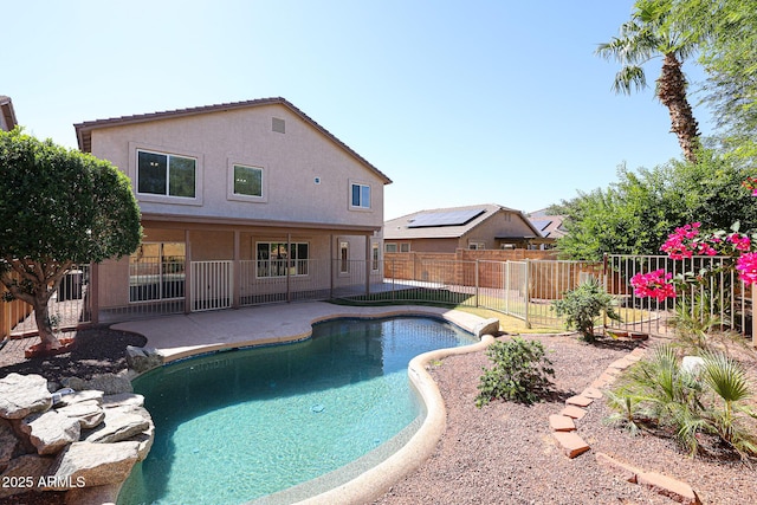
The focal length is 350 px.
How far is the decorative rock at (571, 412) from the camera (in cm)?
448.8
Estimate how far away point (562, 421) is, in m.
4.191
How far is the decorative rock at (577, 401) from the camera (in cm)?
481.6
